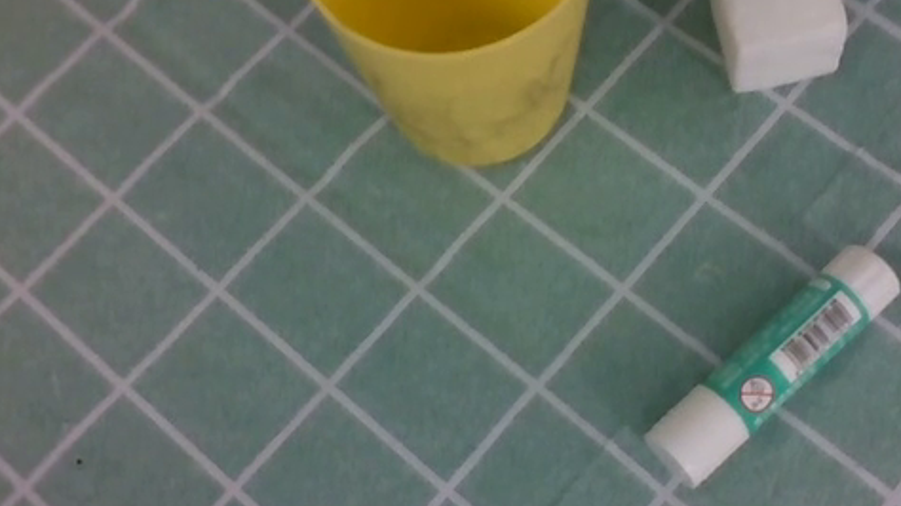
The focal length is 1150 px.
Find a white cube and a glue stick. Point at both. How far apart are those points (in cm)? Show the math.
White cube: pixel (776, 4), depth ≈ 34.6 cm
Glue stick: pixel (717, 417), depth ≈ 31.3 cm
Gap across the image ≈ 12.3 cm
Depth gap = 34.6 − 31.3 = 3.3 cm
Total distance = √(gap across the image² + depth gap²) = √(12.3² + 3.3²) = 12.7 cm
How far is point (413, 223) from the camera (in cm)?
36.1
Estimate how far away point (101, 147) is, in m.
0.379
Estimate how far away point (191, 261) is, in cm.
36.3
